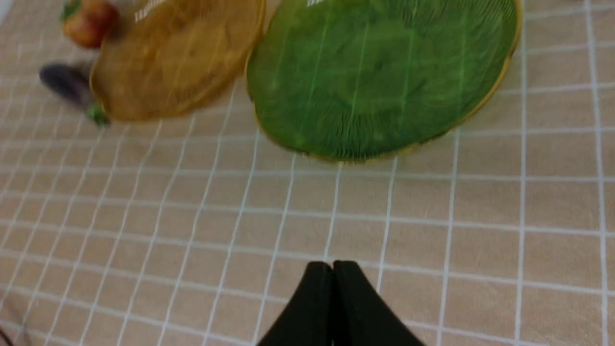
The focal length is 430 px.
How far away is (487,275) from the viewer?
294 mm

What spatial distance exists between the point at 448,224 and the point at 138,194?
0.306 meters

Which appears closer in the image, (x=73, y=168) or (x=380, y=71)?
(x=380, y=71)

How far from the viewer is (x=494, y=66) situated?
30.9 centimetres

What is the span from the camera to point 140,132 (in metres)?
0.467

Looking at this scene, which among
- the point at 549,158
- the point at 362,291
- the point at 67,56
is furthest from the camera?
the point at 67,56

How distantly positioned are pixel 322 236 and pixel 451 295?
107 mm

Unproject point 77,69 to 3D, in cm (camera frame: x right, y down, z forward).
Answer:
(-29.6, -13.8, 54.1)

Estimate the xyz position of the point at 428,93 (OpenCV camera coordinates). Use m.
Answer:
(0.088, -0.069, 0.343)

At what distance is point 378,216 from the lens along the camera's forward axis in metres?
0.336

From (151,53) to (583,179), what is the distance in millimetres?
437

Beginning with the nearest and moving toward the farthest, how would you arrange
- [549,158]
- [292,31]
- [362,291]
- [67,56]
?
[362,291] < [549,158] < [292,31] < [67,56]

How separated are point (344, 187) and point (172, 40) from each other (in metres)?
0.274

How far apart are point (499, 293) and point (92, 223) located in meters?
0.396

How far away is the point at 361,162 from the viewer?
1.166 ft

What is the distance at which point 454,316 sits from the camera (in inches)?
11.60

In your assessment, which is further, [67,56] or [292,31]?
[67,56]

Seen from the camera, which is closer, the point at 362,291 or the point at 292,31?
the point at 362,291

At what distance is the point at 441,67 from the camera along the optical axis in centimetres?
34.9

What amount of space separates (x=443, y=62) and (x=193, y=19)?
0.919 feet

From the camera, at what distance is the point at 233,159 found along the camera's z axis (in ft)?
1.340

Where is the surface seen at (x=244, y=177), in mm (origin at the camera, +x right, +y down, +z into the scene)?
(-66, -3, 398)

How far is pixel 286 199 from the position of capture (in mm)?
374
